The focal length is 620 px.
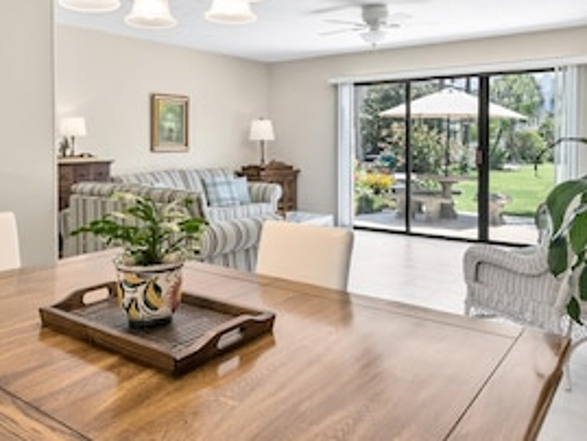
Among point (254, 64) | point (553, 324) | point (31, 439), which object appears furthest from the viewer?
point (254, 64)

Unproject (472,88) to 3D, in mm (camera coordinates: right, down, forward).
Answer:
(2092, -1542, 7731)

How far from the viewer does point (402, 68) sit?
7973 millimetres

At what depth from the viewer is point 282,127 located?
9.00 metres

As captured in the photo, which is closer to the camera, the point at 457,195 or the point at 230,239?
the point at 230,239

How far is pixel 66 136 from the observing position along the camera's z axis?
621 centimetres

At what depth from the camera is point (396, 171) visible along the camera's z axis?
8414 millimetres

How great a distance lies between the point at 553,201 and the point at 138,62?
5.73 m

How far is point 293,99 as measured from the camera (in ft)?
29.2

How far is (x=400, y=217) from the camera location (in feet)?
27.7

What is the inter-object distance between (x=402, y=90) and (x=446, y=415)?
7499 millimetres

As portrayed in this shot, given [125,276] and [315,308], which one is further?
[315,308]

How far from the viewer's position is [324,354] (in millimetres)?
1467

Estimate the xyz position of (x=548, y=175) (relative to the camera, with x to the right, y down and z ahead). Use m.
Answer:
(2.87, -0.48, 7.41)

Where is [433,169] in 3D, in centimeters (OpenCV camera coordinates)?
(174, -62, 815)

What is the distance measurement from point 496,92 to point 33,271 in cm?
647

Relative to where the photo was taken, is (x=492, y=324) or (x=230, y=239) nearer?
(x=492, y=324)

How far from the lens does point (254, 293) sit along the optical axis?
202cm

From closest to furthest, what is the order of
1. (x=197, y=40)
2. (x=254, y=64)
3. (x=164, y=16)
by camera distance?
1. (x=164, y=16)
2. (x=197, y=40)
3. (x=254, y=64)

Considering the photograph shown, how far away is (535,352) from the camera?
1524mm

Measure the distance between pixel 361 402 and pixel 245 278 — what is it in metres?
1.09

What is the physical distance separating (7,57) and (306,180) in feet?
16.8

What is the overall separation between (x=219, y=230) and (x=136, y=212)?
3.11 m
